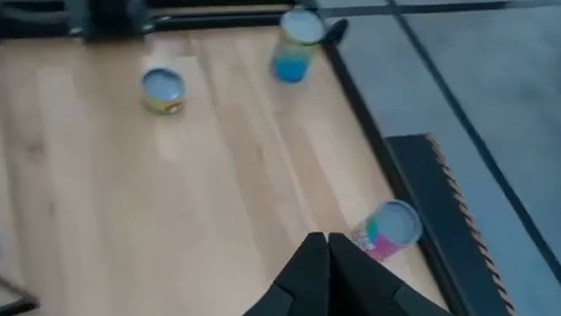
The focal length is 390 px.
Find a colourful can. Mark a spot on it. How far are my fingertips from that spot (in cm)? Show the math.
Where the fingertips would meet: at (322, 251), depth ≈ 10.9 cm
Colourful can: at (387, 232), depth ≈ 50.5 cm
Forward = object depth − fingertip depth = 50.5 − 10.9 = 39.6 cm
Right of the fingertips ≈ 12.3 cm
Down from the fingertips ≈ 4.3 cm
Total distance = √(forward² + right² + down²) = √(39.6² + 12.3² + 4.3²) = 41.7 cm
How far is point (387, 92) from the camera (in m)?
1.977
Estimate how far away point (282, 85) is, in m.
0.676
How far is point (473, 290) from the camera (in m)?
1.579
